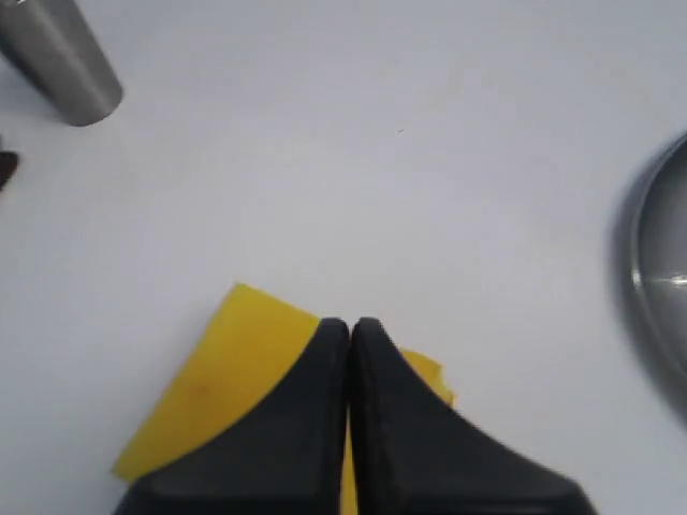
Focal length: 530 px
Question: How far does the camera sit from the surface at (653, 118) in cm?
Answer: 36.2 cm

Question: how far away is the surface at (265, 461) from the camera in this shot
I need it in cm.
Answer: 6.5 cm

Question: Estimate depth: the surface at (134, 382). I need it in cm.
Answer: 33.7 cm

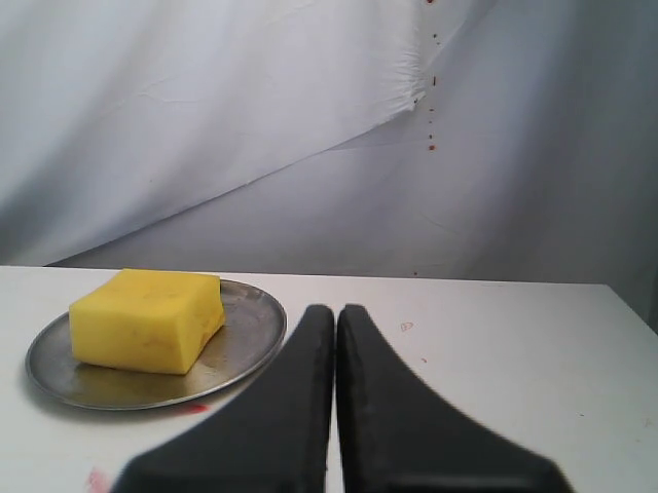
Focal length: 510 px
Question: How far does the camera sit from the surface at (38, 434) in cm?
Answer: 42.5 cm

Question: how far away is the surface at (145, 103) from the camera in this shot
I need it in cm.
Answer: 84.3 cm

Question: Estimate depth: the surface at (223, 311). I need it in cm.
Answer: 59.7 cm

